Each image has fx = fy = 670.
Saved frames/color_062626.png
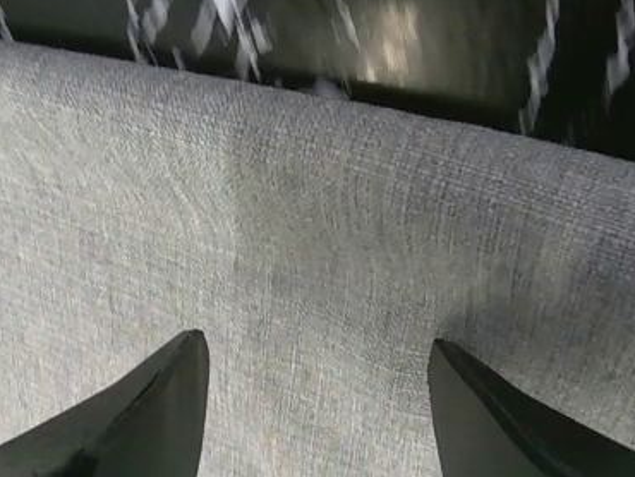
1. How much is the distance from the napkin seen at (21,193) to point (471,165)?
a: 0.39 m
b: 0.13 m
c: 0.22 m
b
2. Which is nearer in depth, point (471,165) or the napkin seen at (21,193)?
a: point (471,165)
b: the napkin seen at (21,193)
a
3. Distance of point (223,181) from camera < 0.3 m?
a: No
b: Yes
b
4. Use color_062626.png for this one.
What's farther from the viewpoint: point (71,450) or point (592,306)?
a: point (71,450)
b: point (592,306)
b
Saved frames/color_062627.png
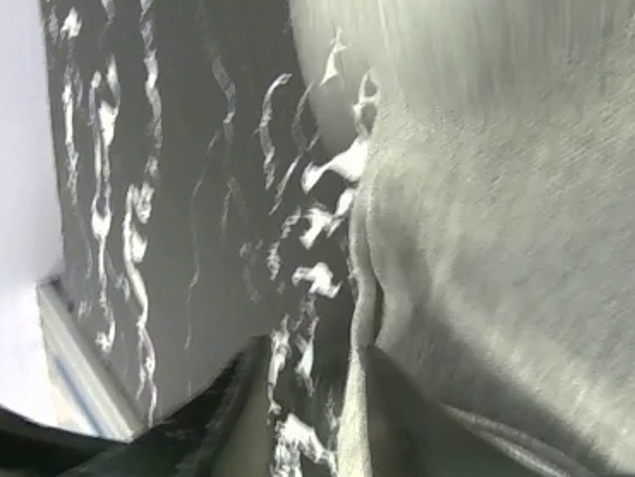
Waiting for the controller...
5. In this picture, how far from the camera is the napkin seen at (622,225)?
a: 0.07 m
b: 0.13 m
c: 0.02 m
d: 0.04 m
b
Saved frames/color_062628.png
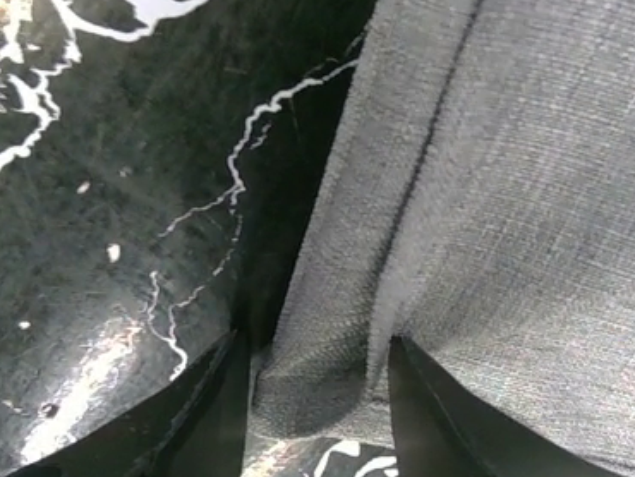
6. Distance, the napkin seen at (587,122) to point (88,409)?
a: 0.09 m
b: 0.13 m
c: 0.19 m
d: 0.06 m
b
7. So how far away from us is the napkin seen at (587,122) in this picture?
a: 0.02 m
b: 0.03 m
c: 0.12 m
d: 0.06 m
c
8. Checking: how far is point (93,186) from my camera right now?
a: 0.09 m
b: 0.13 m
b
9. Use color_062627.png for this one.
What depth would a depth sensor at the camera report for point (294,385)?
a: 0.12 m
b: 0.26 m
b
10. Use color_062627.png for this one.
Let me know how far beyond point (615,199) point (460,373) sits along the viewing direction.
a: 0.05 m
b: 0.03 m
a
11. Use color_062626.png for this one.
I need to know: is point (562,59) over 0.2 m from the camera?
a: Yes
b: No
b
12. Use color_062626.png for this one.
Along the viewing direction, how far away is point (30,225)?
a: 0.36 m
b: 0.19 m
b
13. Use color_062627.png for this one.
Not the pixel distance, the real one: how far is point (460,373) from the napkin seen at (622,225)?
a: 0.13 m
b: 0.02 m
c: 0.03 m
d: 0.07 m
d
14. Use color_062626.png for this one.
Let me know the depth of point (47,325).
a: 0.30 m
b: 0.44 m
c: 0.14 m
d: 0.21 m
d
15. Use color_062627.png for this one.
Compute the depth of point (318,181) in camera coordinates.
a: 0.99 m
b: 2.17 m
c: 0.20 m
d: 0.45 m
c
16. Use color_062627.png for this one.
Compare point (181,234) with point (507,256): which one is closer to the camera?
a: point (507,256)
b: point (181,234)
a
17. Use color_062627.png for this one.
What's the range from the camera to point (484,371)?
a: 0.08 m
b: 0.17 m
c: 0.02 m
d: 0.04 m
b
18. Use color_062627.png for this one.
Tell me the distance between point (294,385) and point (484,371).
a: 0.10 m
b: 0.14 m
a
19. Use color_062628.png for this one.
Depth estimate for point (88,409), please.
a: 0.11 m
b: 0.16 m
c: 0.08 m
b
